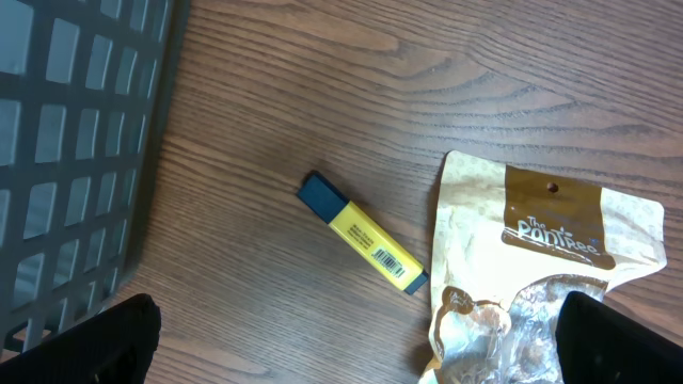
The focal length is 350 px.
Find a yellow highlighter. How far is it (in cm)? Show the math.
Position in the image: (326, 201)
Edge pixels: (305, 181), (419, 286)
Size in pixels = √((419 − 305)² + (286 − 181)²) = 155 px
True size ≈ 11.4 cm
Distance = focal length × true size / size in pixels = 350 × 11.4 / 155 = 25.7 cm
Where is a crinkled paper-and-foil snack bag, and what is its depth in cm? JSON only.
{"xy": [544, 236], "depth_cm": 22.4}
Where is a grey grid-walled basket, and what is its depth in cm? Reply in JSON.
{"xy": [86, 85], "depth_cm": 16.1}
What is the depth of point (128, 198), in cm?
23.0
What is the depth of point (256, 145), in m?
0.267
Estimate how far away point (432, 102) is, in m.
0.252
